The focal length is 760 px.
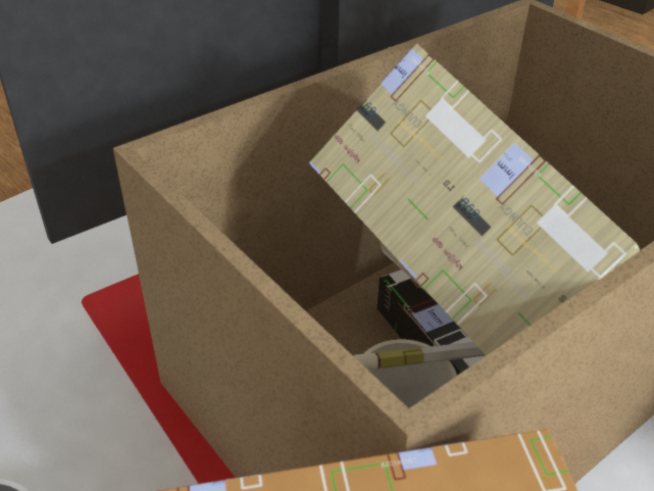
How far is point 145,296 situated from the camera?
535mm

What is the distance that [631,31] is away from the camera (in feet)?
8.50

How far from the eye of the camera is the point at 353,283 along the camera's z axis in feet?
2.24

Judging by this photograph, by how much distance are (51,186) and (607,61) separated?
0.44m

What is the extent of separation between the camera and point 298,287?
2.078 feet

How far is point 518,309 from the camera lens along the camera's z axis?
39.0cm

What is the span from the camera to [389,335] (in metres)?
0.64

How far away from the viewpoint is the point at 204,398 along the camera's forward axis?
520mm

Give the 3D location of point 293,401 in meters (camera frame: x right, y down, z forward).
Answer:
(-0.017, 0.080, 0.390)

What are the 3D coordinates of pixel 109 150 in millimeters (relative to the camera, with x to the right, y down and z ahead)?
(-168, -73, 590)

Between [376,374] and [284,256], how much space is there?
0.425 ft

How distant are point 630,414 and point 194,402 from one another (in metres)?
0.31

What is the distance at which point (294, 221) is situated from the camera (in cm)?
58.5

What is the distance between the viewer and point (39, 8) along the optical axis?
49.9 centimetres

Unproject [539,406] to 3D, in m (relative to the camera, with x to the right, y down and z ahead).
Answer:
(0.110, 0.084, 0.392)
